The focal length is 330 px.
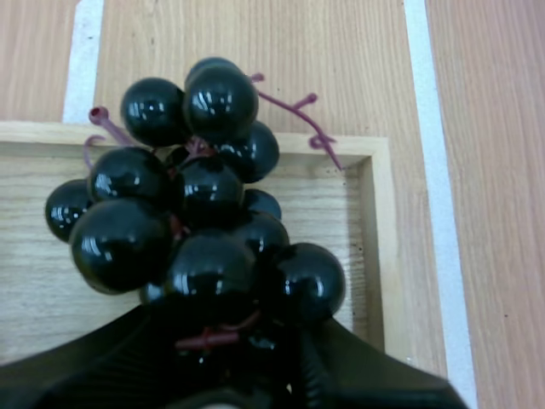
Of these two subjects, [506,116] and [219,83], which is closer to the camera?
[219,83]

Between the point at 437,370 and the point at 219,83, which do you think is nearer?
the point at 219,83

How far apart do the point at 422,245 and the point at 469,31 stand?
0.119 m

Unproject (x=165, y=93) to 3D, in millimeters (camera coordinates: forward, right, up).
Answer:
(93, -31, 33)

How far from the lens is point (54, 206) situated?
0.092 metres

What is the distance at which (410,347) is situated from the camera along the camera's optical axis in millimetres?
139

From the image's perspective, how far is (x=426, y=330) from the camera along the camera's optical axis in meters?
0.141

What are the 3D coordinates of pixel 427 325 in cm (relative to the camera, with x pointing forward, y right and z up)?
(14.2, 6.5, -5.1)

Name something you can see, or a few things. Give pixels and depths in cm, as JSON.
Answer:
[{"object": "tray", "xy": [375, 231], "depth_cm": 12.5}, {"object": "grapes", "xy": [197, 196], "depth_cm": 8.6}, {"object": "table", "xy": [256, 35], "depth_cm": 16.0}]

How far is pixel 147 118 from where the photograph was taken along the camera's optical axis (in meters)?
0.093

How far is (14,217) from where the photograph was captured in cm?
12.5

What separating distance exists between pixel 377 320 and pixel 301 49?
12.8 centimetres

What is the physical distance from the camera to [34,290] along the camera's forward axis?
0.397ft

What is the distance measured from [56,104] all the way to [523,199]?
0.220 meters

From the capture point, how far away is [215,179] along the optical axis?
0.286ft

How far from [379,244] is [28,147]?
0.135 m

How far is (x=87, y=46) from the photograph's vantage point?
0.491ft

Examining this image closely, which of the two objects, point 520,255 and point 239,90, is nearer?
point 239,90
